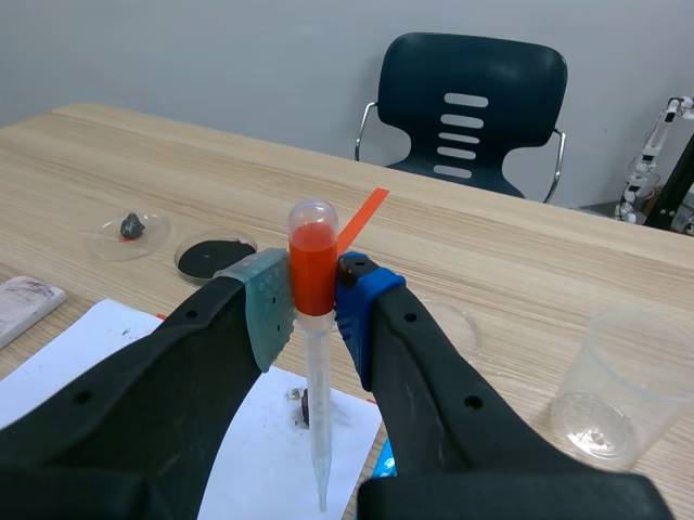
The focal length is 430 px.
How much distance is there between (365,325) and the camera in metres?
0.092

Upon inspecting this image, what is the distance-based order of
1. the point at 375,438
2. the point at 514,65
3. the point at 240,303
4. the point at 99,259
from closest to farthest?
1. the point at 240,303
2. the point at 375,438
3. the point at 99,259
4. the point at 514,65

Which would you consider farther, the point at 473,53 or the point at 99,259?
the point at 473,53

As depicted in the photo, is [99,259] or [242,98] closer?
[99,259]

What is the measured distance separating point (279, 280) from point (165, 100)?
46.23 inches

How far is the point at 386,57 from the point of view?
1.044 m

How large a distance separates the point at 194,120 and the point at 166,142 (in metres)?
0.485

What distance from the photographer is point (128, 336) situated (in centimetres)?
38.4

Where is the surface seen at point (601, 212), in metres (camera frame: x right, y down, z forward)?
(1.041, -0.191, 1.771)

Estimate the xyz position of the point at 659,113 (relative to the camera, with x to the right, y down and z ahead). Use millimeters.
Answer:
(1074, -510, 1469)

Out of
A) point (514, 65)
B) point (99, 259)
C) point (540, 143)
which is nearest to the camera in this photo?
point (99, 259)

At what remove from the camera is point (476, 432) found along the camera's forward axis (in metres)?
0.055

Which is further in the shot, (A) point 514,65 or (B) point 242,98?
(B) point 242,98

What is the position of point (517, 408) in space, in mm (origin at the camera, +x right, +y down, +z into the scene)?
(132, 121, 339)

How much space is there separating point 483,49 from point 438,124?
20.6cm

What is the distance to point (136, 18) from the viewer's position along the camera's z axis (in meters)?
0.954

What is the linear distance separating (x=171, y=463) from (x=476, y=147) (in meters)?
1.193

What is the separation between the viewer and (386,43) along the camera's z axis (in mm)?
1059

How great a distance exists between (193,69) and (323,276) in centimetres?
113.1

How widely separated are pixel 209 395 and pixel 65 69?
4.072 ft

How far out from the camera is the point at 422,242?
0.506m

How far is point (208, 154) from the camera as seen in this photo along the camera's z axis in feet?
2.203

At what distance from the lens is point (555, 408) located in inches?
12.92
